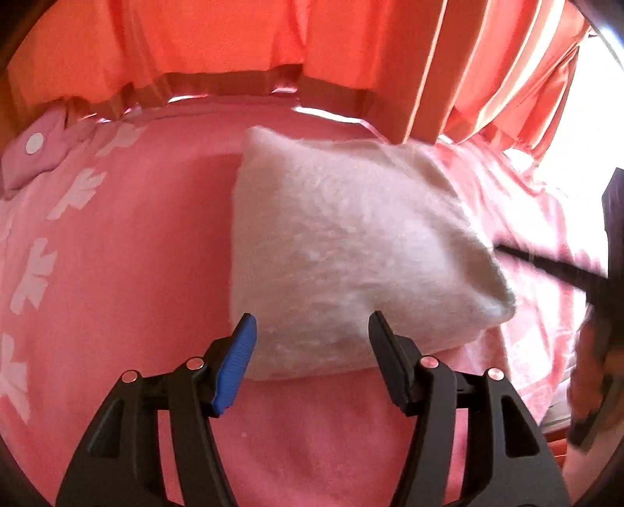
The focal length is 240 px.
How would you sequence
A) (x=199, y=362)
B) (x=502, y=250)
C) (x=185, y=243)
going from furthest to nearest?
(x=502, y=250), (x=185, y=243), (x=199, y=362)

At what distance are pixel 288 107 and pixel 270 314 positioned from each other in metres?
0.455

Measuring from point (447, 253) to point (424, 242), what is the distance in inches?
0.90

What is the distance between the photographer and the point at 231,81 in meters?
0.376

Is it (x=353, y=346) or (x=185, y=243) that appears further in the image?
(x=185, y=243)

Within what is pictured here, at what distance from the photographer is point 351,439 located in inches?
5.62

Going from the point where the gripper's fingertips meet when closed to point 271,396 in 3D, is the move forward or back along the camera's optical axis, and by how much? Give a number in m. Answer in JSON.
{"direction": "forward", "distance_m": 0.024}

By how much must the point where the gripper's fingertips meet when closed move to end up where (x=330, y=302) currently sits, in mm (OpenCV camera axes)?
(12, -9, 7)

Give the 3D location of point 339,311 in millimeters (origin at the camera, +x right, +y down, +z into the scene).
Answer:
(17, 31, 136)

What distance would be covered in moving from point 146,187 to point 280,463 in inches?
12.80

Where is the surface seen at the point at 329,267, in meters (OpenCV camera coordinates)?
(0.012, 0.006, 0.147)

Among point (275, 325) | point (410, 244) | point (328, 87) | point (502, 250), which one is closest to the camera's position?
point (275, 325)

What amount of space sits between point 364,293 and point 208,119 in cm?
41.1

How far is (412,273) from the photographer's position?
5.92 inches

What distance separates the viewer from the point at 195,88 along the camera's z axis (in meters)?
0.375

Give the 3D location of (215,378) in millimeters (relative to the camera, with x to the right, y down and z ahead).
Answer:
(-31, 40, 67)

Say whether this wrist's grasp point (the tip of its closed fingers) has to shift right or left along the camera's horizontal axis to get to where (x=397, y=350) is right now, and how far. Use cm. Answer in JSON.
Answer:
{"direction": "right", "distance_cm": 3.2}

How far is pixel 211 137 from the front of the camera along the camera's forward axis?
32.6 centimetres

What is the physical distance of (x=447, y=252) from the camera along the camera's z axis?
0.166m

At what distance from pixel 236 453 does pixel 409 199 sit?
0.792ft

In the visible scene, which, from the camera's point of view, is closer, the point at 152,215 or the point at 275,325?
the point at 275,325

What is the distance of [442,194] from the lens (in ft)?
0.661

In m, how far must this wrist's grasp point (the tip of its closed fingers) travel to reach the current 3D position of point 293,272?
0.031

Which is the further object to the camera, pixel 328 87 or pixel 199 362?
pixel 328 87

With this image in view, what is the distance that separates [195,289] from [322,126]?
1.190 ft

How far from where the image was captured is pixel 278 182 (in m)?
0.180

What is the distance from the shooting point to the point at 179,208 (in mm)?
236
